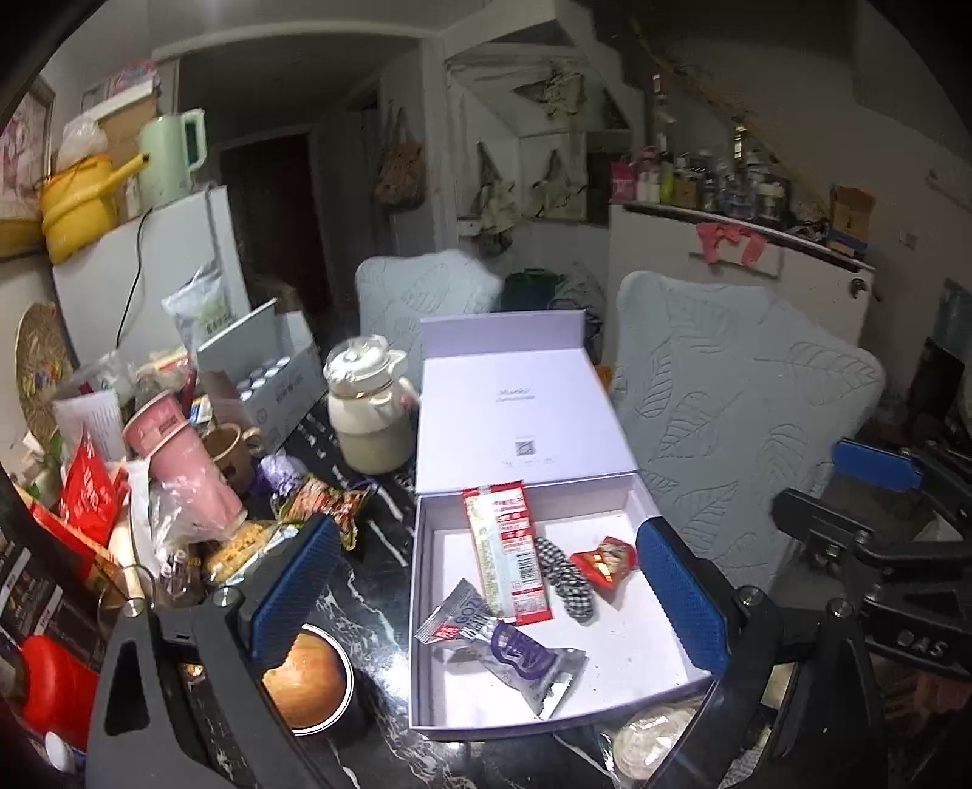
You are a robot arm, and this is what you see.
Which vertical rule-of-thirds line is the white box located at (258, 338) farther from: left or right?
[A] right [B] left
A
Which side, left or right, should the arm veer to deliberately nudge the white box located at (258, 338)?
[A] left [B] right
A
